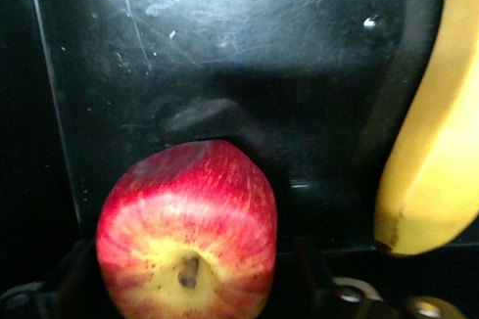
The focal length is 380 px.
<question>If this image were mirrored top-to-bottom, would the banana then be to the right or left of the apple?</question>
<answer>right</answer>
<question>Which is nearer the right edge of the frame, the banana or the apple?</question>
<answer>the banana</answer>
